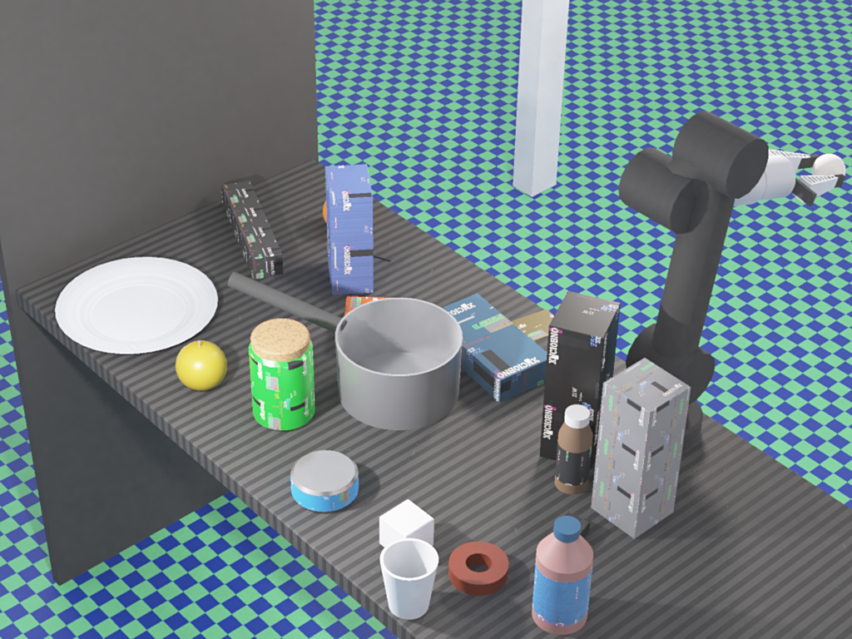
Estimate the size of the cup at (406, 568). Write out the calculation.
Actual span ~ 9.3 cm
Opposite edges: (397, 616), (413, 538)
Span in the image = sqrt((413 - 397)**2 + (616 - 538)**2) = 80 px
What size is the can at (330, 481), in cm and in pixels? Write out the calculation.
Actual span ~ 8.3 cm
Opposite edges: (291, 481), (358, 481)
Span in the image = 358 - 291 = 67 px
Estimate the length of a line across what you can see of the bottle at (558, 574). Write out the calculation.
Actual span ~ 6.3 cm
Opposite edges: (535, 573), (591, 577)
Span in the image = sqrt((591 - 535)**2 + (577 - 573)**2) = 56 px
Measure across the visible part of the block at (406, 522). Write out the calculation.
Actual span ~ 6.5 cm
Opposite edges: (379, 523), (434, 522)
Span in the image = sqrt((434 - 379)**2 + (523 - 522)**2) = 55 px
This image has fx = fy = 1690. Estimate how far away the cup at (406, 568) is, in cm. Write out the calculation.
Distance from the camera = focal length * actual span / span in the image = 1690 * 9.3 / 80 = 196.5 cm
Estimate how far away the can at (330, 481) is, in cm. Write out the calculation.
Distance from the camera = focal length * actual span / span in the image = 1690 * 8.3 / 67 = 209.4 cm
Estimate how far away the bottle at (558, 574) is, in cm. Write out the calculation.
Distance from the camera = focal length * actual span / span in the image = 1690 * 6.3 / 56 = 190.1 cm
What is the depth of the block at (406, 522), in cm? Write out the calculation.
Distance from the camera = focal length * actual span / span in the image = 1690 * 6.5 / 55 = 199.7 cm
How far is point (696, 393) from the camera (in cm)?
218.0
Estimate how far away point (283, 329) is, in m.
2.199
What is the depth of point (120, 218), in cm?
255.6
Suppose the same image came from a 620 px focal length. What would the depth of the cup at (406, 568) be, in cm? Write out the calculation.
Distance from the camera = focal length * actual span / span in the image = 620 * 9.3 / 80 = 72.1 cm
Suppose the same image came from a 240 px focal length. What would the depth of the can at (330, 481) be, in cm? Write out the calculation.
Distance from the camera = focal length * actual span / span in the image = 240 * 8.3 / 67 = 29.7 cm
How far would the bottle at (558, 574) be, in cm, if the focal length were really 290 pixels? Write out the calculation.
Distance from the camera = focal length * actual span / span in the image = 290 * 6.3 / 56 = 32.6 cm
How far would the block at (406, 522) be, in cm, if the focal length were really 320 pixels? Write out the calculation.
Distance from the camera = focal length * actual span / span in the image = 320 * 6.5 / 55 = 37.8 cm
